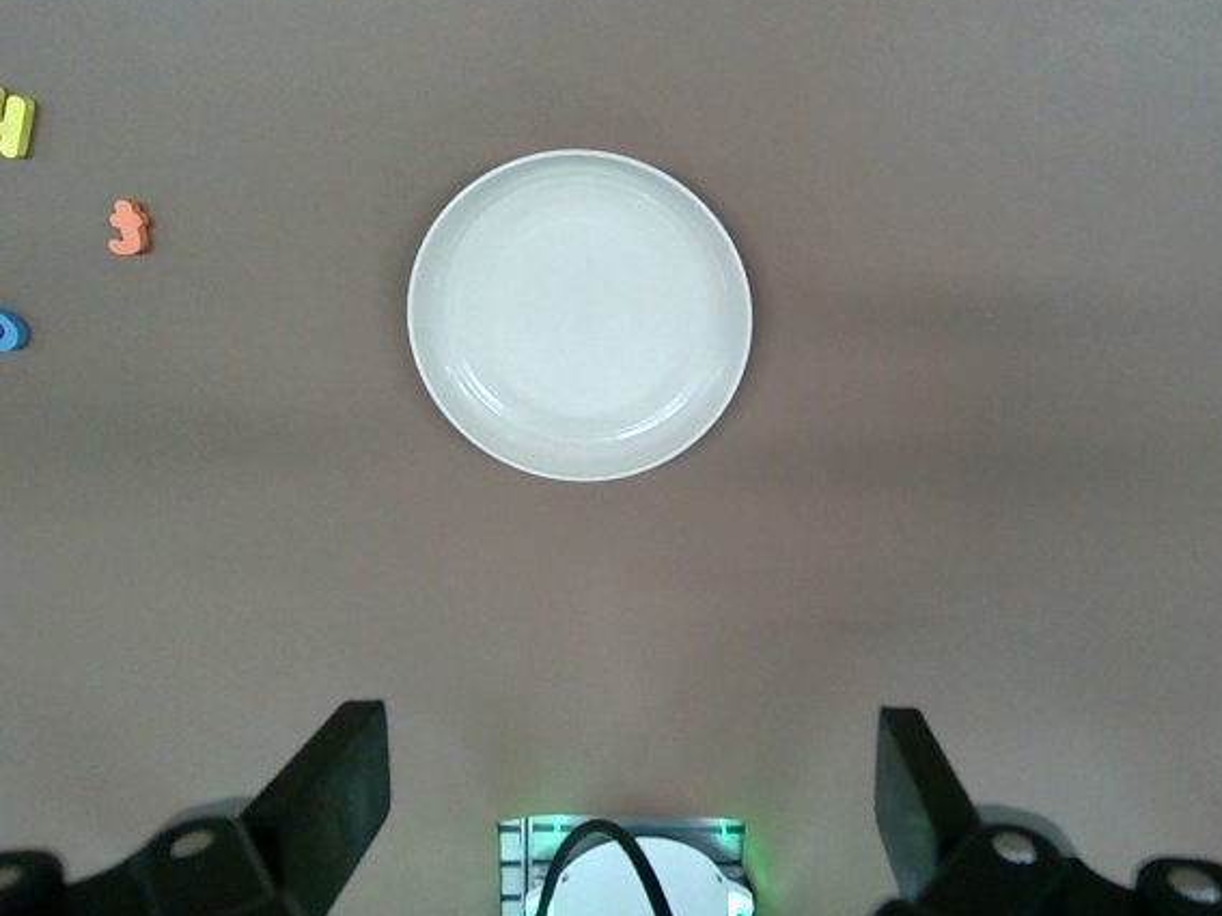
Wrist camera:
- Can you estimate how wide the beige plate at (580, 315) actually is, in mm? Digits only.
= 199
